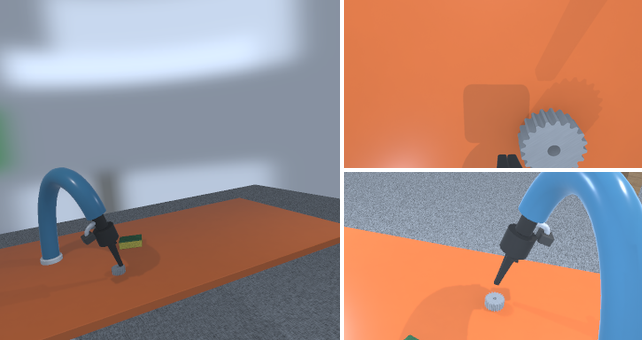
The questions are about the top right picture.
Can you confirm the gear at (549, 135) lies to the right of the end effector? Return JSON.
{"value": true}
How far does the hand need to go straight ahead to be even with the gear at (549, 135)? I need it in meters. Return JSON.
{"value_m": 0.014}
